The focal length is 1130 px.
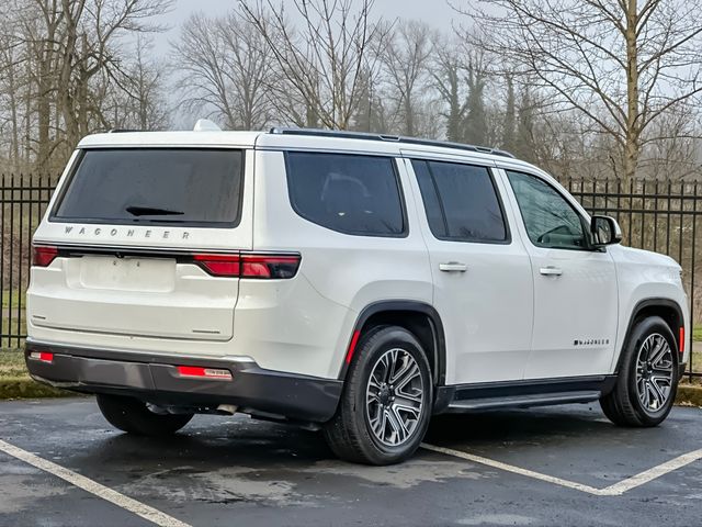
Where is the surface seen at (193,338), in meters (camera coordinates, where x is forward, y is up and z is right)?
(5.85, -0.39, -0.81)

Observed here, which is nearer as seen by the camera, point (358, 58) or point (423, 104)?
point (358, 58)

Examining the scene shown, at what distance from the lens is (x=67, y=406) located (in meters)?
8.91

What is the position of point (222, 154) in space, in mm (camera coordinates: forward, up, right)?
(6094, 588, -694)

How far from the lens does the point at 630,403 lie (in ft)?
27.3

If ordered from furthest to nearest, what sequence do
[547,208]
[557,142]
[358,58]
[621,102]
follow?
1. [557,142]
2. [621,102]
3. [358,58]
4. [547,208]

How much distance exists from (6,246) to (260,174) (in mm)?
24266

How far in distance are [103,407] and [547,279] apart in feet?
9.92

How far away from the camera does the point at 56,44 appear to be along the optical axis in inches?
1253

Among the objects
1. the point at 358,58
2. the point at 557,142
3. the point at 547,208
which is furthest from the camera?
the point at 557,142

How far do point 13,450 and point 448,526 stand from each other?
9.73 feet

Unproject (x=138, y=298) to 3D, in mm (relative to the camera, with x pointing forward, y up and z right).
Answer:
(5996, -183, -1125)

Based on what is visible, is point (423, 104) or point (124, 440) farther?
point (423, 104)

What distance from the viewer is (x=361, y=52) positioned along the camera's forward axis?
13.0m

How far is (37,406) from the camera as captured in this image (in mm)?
8906

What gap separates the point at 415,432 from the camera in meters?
6.63

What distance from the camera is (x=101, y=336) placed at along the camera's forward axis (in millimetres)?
6125

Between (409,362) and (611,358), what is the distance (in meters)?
2.19

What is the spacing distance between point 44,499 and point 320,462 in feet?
5.69

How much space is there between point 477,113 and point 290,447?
3104 cm

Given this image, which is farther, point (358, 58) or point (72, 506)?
point (358, 58)

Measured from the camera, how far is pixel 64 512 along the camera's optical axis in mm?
5117

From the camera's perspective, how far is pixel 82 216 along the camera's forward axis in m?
6.39
